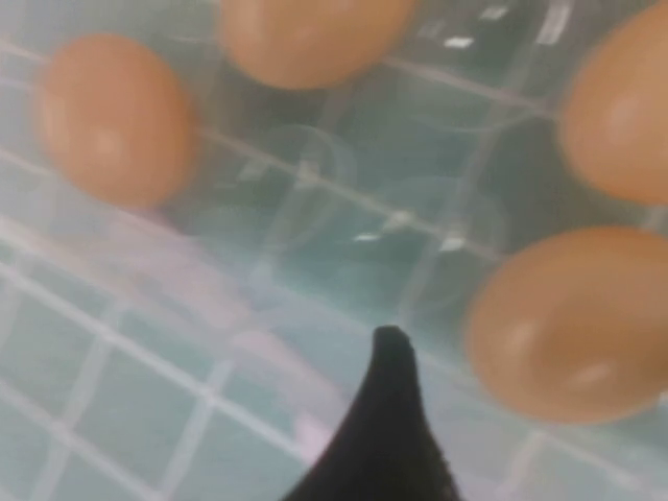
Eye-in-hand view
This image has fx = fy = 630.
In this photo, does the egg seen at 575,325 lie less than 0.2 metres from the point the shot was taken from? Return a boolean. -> true
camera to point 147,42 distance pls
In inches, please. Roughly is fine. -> approximately 9 inches
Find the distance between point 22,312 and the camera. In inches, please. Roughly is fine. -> approximately 10 inches
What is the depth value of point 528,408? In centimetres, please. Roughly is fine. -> approximately 14 centimetres
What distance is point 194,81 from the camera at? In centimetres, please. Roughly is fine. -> approximately 21 centimetres
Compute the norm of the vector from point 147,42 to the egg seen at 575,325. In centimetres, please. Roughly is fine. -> approximately 17 centimetres
